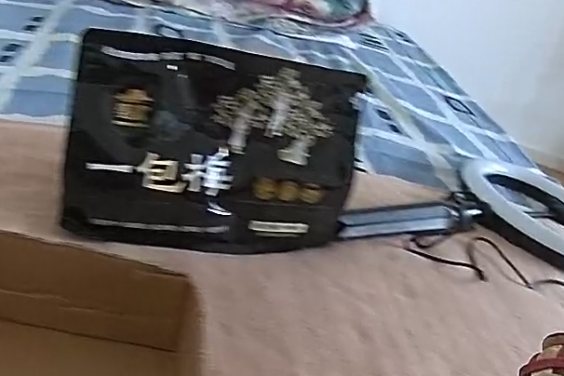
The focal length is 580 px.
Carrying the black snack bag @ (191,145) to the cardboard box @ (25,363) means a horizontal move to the left in the frame.
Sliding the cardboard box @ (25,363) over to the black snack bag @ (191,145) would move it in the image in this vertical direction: up.
